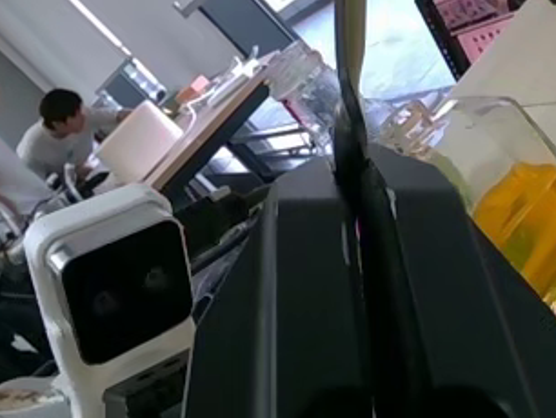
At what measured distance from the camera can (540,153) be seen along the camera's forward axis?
357mm

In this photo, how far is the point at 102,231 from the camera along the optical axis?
224 mm

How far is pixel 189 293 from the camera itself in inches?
9.61

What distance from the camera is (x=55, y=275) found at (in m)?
0.218

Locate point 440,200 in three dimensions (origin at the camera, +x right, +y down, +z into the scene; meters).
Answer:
(0.017, -0.001, 0.076)

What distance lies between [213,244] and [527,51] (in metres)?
0.529

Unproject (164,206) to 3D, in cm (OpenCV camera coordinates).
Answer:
(-3.7, -0.1, 23.5)

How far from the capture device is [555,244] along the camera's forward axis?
36.7cm

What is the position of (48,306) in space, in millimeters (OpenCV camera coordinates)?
(-72, 30, 227)

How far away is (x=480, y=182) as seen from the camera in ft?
1.165

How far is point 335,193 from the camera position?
7.7 centimetres

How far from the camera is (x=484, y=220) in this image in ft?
1.172

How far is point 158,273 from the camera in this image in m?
0.235
